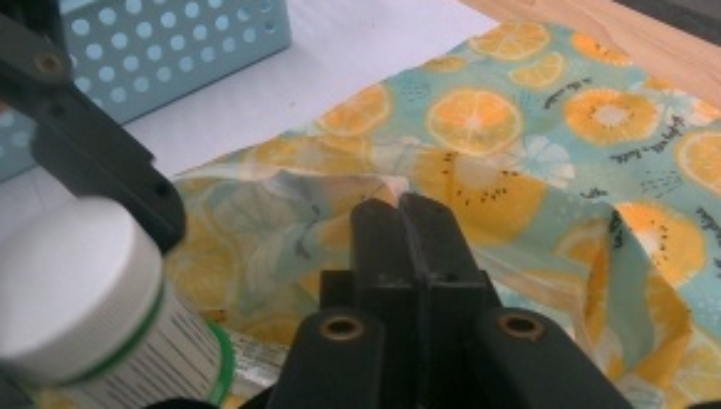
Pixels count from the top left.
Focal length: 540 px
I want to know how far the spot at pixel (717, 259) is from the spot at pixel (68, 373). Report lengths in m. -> around 0.241 meters
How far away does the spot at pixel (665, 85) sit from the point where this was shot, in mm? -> around 297 millimeters
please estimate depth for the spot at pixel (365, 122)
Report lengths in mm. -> around 301 millimeters
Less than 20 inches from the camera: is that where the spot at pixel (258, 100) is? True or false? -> true
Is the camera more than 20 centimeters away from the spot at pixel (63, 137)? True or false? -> false
